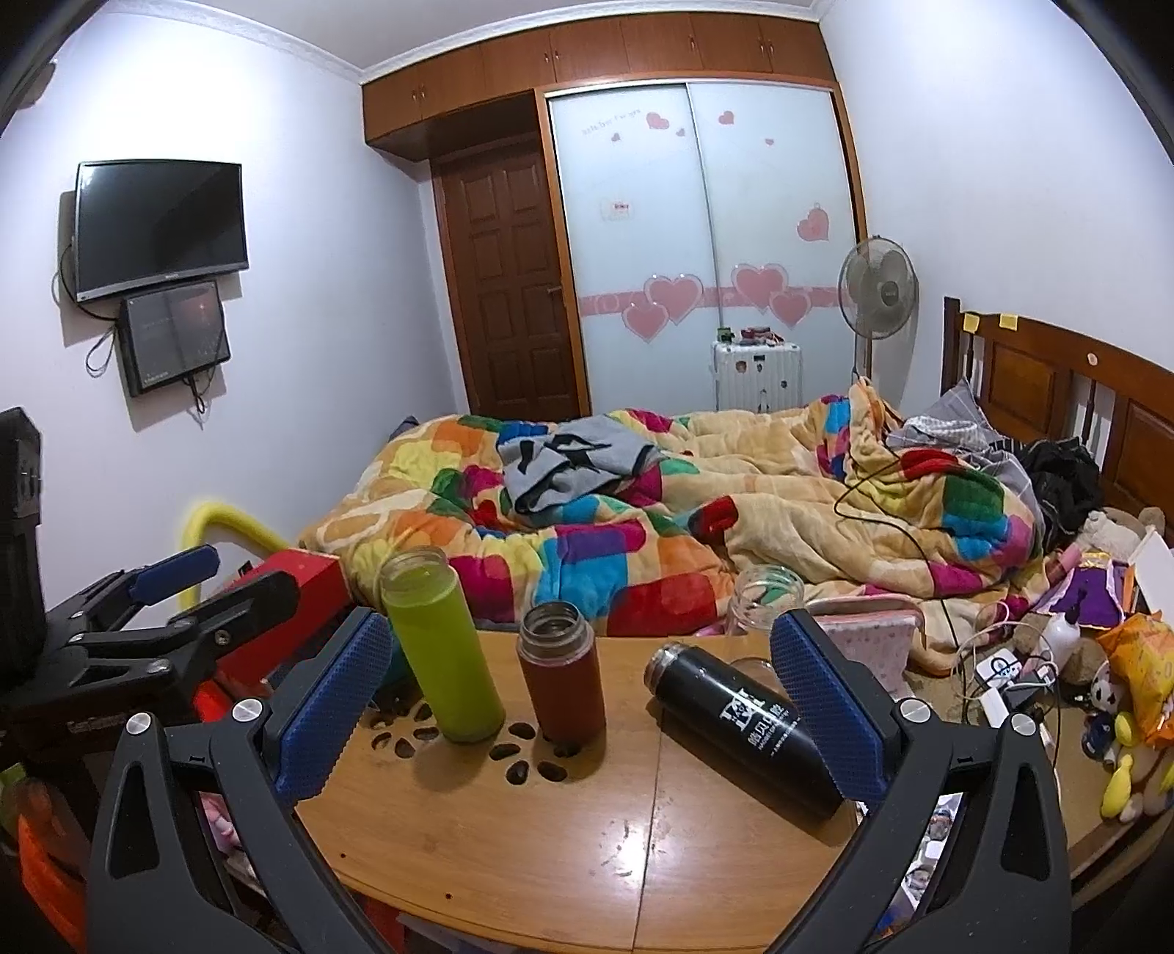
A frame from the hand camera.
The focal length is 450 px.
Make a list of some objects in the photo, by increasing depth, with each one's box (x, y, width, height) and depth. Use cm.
1. black thermos bottle: [644, 642, 199, 176], 29.0 cm
2. green bottle: [379, 547, 126, 196], 30.4 cm
3. brown bottle: [517, 601, 88, 145], 31.2 cm
4. clear glass jar: [726, 565, 79, 73], 36.0 cm
5. colorful patchwork blanket: [302, 381, 730, 254], 81.7 cm
6. gray garment: [499, 415, 161, 99], 97.5 cm
7. electric fan: [839, 236, 80, 141], 137.3 cm
8. white suitcase: [714, 343, 89, 70], 172.2 cm

